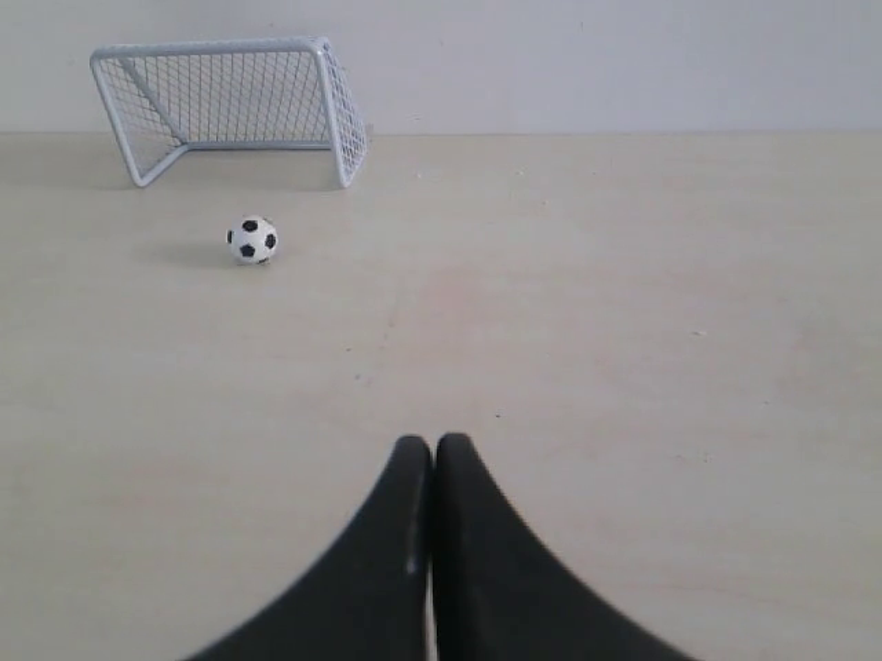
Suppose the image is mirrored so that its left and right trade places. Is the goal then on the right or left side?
Right.
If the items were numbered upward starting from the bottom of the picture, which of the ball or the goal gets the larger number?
The goal.
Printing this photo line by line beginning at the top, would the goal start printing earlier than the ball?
Yes.
